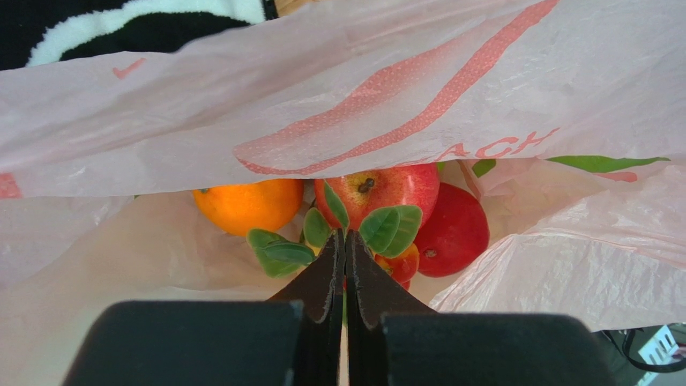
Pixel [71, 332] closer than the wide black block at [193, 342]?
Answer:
No.
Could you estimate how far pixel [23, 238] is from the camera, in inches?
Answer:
9.7
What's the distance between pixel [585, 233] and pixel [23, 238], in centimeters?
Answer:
35.2
